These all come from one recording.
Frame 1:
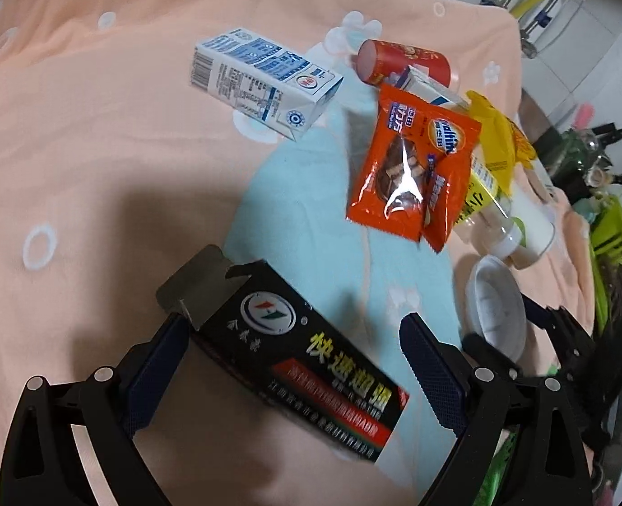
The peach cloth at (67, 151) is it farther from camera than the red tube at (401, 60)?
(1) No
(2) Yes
1
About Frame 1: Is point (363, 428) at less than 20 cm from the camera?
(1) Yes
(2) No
1
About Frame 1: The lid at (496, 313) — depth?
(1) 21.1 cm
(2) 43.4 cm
1
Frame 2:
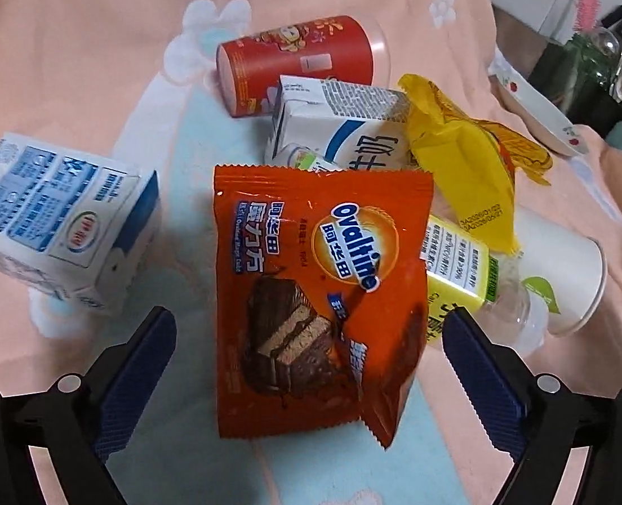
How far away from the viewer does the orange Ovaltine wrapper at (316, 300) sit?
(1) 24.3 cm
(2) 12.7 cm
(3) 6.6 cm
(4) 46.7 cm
2
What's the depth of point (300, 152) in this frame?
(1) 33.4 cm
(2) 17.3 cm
2
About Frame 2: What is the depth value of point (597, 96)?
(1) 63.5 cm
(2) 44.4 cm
2
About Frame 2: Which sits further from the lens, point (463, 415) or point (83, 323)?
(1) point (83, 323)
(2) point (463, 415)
2
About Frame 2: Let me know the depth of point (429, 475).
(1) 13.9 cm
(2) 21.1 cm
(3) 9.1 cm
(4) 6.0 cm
1
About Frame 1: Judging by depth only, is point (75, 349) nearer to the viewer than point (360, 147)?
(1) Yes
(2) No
1
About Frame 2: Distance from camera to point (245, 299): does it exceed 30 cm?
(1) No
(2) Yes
1
